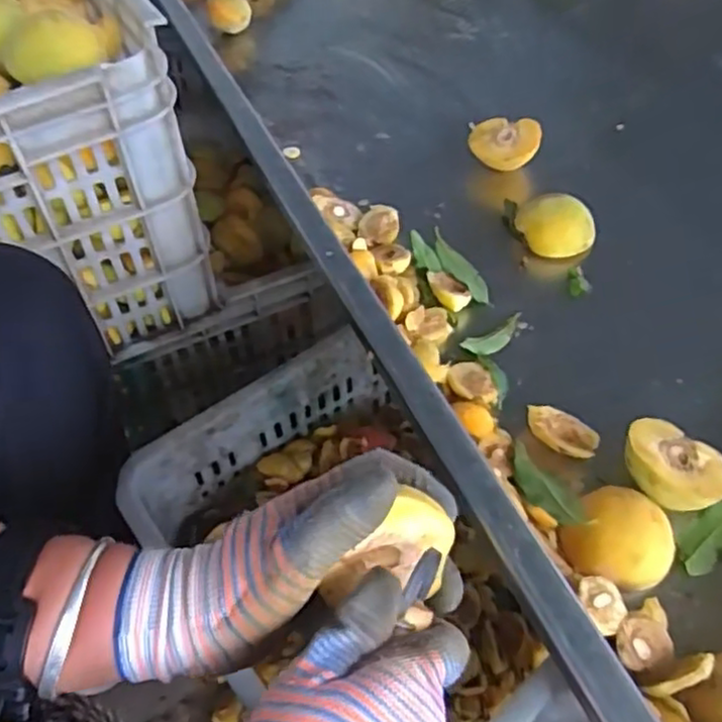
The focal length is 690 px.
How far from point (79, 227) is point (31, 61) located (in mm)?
125

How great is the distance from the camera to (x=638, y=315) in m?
0.516

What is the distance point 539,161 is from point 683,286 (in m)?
0.181

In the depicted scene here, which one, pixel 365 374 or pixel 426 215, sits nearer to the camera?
pixel 426 215

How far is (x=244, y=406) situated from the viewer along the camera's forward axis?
63.9 centimetres

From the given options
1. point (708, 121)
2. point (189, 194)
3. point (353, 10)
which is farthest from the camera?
point (353, 10)

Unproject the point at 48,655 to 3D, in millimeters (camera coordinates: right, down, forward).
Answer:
(-132, 124, 296)

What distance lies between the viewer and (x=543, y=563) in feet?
1.109

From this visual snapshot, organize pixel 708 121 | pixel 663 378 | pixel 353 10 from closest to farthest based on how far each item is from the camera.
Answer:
pixel 663 378 → pixel 708 121 → pixel 353 10

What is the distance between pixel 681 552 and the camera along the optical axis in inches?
15.34

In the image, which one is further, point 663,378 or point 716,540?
point 663,378

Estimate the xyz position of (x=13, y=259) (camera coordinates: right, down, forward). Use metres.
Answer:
(-0.224, -0.066, 0.448)

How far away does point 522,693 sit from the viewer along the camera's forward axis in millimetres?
480

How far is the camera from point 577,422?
1.440ft

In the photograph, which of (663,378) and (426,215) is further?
(426,215)

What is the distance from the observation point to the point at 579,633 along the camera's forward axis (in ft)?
1.041

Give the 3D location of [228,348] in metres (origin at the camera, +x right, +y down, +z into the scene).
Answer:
(-0.151, -0.014, 0.794)

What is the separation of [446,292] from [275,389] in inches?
8.42

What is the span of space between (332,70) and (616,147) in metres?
0.317

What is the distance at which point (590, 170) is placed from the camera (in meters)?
0.627

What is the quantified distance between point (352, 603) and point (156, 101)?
39.2 centimetres

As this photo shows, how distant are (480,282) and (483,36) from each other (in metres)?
0.418

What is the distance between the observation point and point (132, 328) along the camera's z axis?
65.6 centimetres
